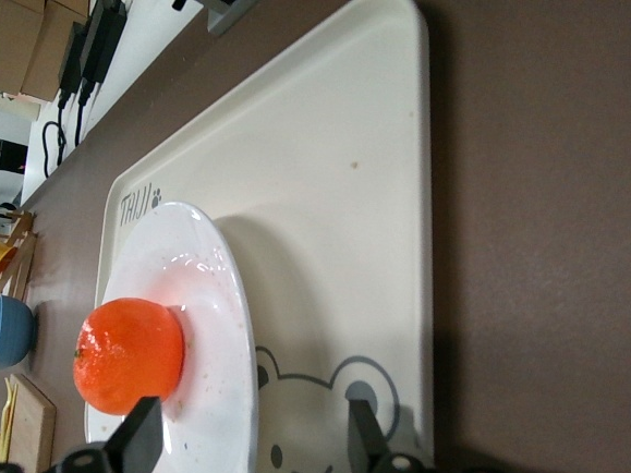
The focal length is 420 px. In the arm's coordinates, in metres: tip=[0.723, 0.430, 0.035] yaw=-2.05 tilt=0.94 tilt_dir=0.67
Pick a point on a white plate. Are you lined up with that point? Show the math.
White plate: at (218, 316)
Spot straight below the gripper: (310, 410)
Error right in the picture ≈ -0.063 m
Error up in the picture ≈ 0.045 m
Picture right, in the arm's axes = (cos(yaw), sin(yaw)) = (cos(-2.05), sin(-2.05)) = (-0.461, -0.887)
Picture up, in the arm's axes = (-sin(yaw), cos(yaw)) = (0.887, -0.461)
Move = error right × picture right + error up × picture up = -0.063 × (-0.461, -0.887) + 0.045 × (0.887, -0.461) = (0.069, 0.035) m
Goal = tip + move = (0.723, 0.430) + (0.069, 0.035) = (0.792, 0.465) m
Length of the move = √(0.069² + 0.035²) = 0.077 m
Lined up (within 0.02 m)? 0.077 ≥ 0.02, so no
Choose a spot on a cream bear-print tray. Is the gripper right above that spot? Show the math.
Cream bear-print tray: at (348, 217)
Spot straight below the gripper: (310, 410)
Error right in the picture ≈ 0.026 m
Error up in the picture ≈ 0.079 m
Picture right, in the arm's axes = (cos(yaw), sin(yaw)) = (cos(-2.05), sin(-2.05)) = (-0.461, -0.887)
Picture up, in the arm's axes = (-sin(yaw), cos(yaw)) = (0.887, -0.461)
Move = error right × picture right + error up × picture up = 0.026 × (-0.461, -0.887) + 0.079 × (0.887, -0.461) = (0.058, -0.059) m
Goal = tip + move = (0.723, 0.430) + (0.058, -0.059) = (0.781, 0.371) m
Length of the move = √(0.058² + (-0.059)²) = 0.083 m
Lined up (within 0.02 m)? 0.083 ≥ 0.02, so no
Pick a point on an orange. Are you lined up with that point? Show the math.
Orange: at (129, 353)
Spot straight below the gripper: (310, 410)
Error right in the picture ≈ -0.103 m
Error up in the picture ≈ 0.025 m
Picture right, in the arm's axes = (cos(yaw), sin(yaw)) = (cos(-2.05), sin(-2.05)) = (-0.461, -0.887)
Picture up, in the arm's axes = (-sin(yaw), cos(yaw)) = (0.887, -0.461)
Move = error right × picture right + error up × picture up = -0.103 × (-0.461, -0.887) + 0.025 × (0.887, -0.461) = (0.070, 0.080) m
Goal = tip + move = (0.723, 0.430) + (0.070, 0.080) = (0.793, 0.510) m
Length of the move = √(0.070² + 0.080²) = 0.106 m
Lined up (within 0.02 m)? 0.106 ≥ 0.02, so no
